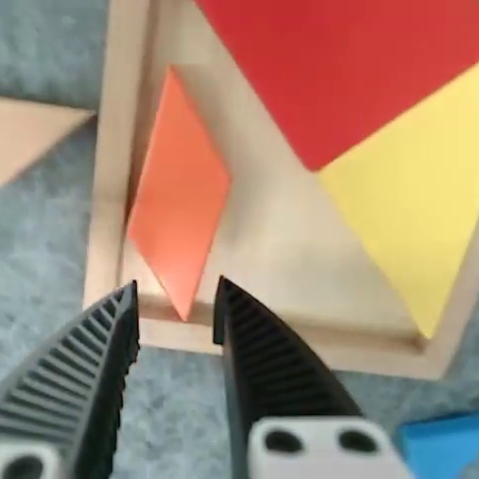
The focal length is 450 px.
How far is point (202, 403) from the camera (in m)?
0.168
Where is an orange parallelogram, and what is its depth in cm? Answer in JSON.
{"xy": [180, 200], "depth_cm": 13.3}
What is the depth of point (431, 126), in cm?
12.8
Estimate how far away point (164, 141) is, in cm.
13.0
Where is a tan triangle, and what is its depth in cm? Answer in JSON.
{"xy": [3, 131], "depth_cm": 12.9}
